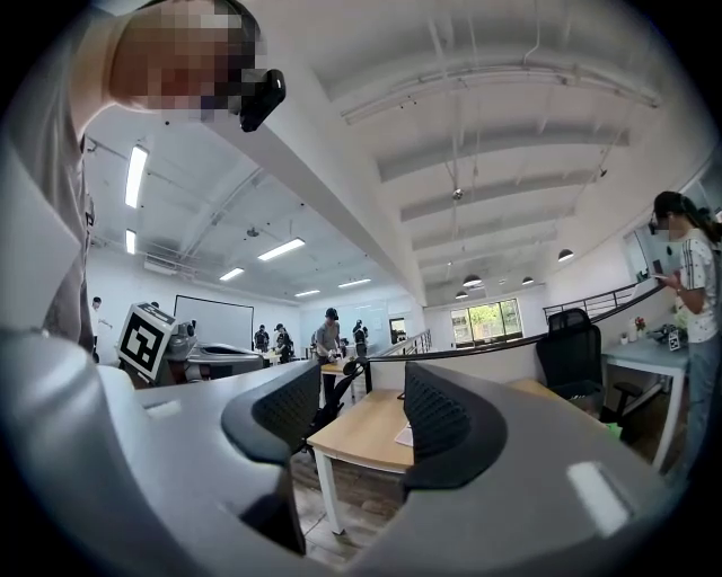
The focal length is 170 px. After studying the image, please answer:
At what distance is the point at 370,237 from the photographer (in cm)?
170.2

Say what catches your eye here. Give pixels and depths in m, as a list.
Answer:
- calculator [402, 436]: 0.577 m
- table [357, 434]: 0.654 m

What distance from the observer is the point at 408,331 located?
5.66 meters

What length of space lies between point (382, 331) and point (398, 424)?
508.9cm

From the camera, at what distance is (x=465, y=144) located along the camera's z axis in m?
1.95

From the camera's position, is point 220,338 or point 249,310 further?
point 249,310

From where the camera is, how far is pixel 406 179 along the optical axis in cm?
276.5

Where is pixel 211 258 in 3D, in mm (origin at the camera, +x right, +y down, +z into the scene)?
(-4543, -769, 4182)

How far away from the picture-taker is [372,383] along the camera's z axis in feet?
4.37

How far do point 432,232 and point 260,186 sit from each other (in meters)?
4.23

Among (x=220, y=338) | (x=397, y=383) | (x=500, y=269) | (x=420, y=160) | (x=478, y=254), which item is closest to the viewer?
(x=397, y=383)

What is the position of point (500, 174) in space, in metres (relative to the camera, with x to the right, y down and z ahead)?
(2.758, -2.183, 2.470)

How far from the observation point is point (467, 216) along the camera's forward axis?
146.27 inches

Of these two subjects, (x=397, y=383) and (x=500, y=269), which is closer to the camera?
(x=397, y=383)

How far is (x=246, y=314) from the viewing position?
95.85 inches

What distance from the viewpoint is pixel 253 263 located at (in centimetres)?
496.2

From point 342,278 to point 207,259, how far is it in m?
4.67

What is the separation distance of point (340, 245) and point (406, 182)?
98.78 inches
